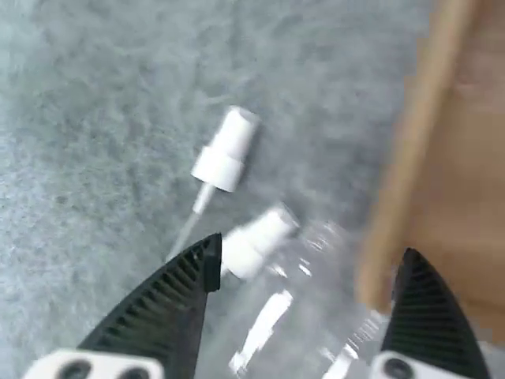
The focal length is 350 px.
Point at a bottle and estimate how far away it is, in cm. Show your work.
Position in the image: (292, 320)
Edges: (244, 285), (340, 350)
Apparent size = √((340 − 244)² + (350 − 285)²) = 116 px
Physical size ≈ 6.2 cm
Distance = focal length × physical size ÷ apparent size = 350 × 6.2 ÷ 116 = 18.7 cm
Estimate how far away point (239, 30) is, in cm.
20.1
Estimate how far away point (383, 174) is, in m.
0.186
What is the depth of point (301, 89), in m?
0.194
